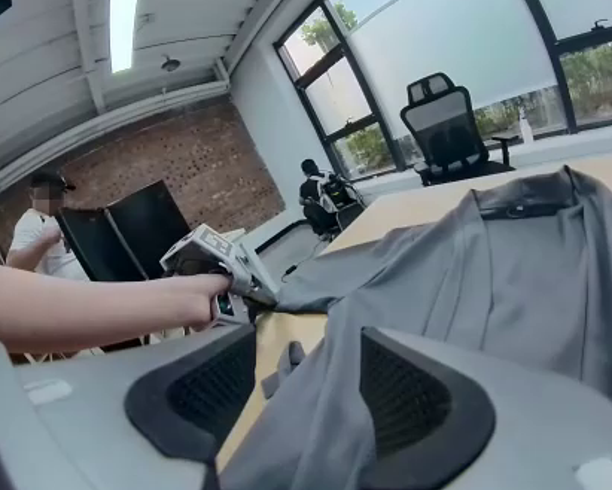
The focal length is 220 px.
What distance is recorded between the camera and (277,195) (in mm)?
3626

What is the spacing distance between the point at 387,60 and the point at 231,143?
2.439m

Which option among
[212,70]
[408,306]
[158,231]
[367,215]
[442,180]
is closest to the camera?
[408,306]

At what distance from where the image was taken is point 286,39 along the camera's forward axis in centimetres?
211.9

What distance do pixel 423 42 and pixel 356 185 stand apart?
1.679 m

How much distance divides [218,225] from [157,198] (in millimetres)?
2020

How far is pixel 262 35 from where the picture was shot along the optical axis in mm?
1973

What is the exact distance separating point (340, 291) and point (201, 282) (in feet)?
0.648

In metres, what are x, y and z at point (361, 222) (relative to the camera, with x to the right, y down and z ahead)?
(0.145, -0.058, 0.575)

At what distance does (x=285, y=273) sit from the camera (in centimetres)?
237.9

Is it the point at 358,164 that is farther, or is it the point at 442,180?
the point at 358,164

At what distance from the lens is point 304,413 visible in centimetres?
17.7

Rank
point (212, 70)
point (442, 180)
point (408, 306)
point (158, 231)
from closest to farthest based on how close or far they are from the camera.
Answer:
1. point (408, 306)
2. point (158, 231)
3. point (442, 180)
4. point (212, 70)

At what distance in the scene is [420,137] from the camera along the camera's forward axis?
135.6cm

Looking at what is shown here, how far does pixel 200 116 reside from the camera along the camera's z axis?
2.796 metres

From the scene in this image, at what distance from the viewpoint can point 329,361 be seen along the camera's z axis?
0.718 feet

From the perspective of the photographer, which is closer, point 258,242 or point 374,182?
point 374,182

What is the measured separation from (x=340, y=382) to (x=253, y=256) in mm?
1266

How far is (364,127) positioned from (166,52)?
2478 mm

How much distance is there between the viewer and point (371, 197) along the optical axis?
2433 millimetres

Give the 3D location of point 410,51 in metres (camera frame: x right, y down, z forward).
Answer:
(0.950, -1.732, 1.475)

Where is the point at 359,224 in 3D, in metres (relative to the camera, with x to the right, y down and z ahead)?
(0.140, -0.053, 0.573)
